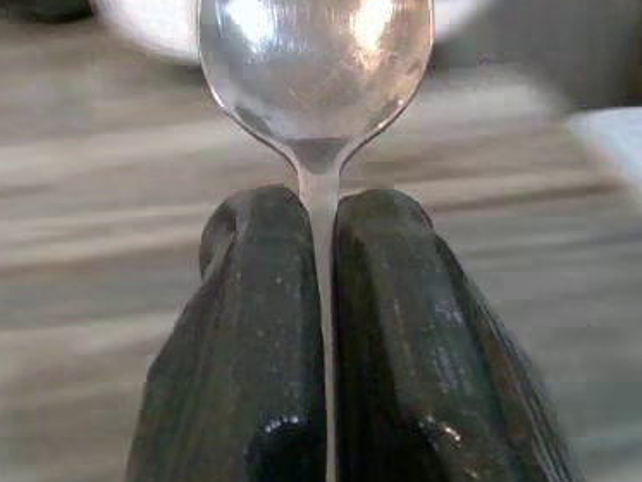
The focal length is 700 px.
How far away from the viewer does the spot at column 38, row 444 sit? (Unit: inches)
approximately 7.4in
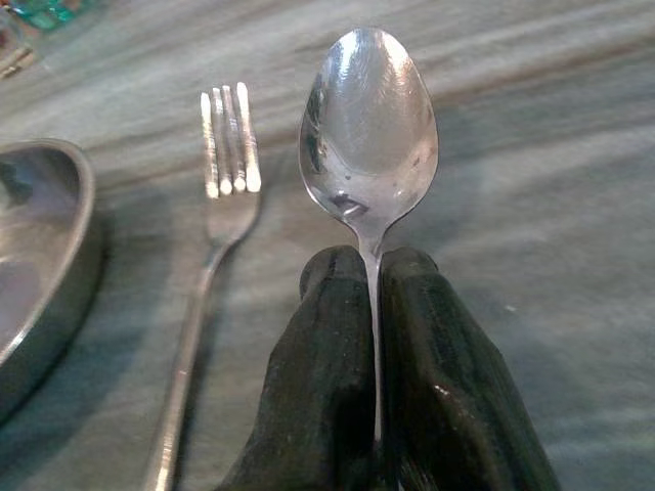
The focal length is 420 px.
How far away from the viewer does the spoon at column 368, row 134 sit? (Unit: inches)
approximately 4.7in
